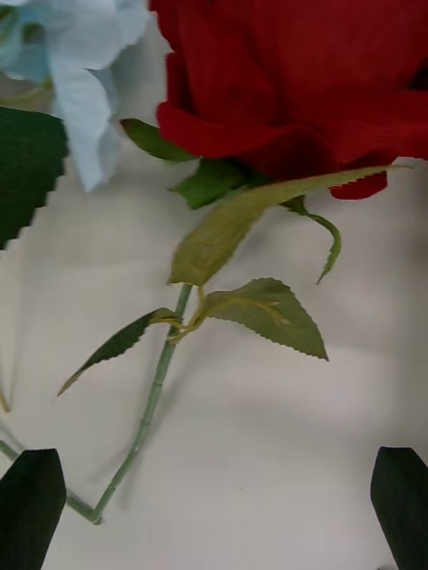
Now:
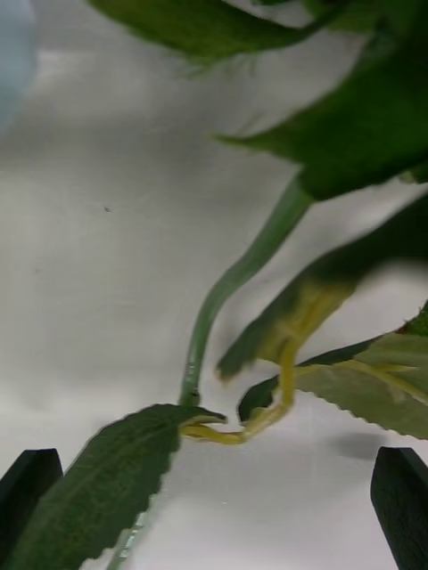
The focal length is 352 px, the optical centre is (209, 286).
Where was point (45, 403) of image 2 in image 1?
[96, 334]
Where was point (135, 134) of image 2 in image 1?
[160, 181]
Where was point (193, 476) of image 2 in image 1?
[180, 394]
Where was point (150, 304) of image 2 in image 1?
[161, 273]
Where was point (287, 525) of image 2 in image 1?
[240, 438]
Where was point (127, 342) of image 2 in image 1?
[147, 296]
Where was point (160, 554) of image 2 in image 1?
[157, 458]
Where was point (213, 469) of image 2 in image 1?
[193, 389]
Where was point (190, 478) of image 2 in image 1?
[179, 395]
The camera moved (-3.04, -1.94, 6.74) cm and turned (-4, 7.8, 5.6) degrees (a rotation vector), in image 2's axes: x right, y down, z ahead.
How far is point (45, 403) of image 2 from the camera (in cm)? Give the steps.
Match in image 1: (96, 334)
Lens distortion: small
With the camera's turn undone = (96, 334) rotated by (4, -7.8, -5.6) degrees = (46, 325)
Shift in y = 325 − 403 = -78 px
Pixels from centre = 325 − 286 = 39 px
Depth = (focal length × move down − pixels from centre × move ahead) ÷ shift = (352 × (-1.94) − 39 × 6.74) ÷ (-78) = (-682.88 − 262.86) ÷ (-78) = -945.74 ÷ (-78) = 12.1 cm
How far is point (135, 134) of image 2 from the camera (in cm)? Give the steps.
Match in image 1: (160, 181)
Lens distortion: small
With the camera's turn undone = (160, 181) rotated by (4, -7.8, -5.6) degrees = (96, 158)
Shift in x = 96 − 135 = -39 px
Pixels from centre = 96 − 209 = -113 px
Depth = (focal length × move right − pixels from centre × move ahead) ÷ shift = (352 × (-3.04) − (-113) × 6.74) ÷ (-39) = (-1070.08 − (-761.62)) ÷ (-39) = -308.46 ÷ (-39) = 7.9 cm
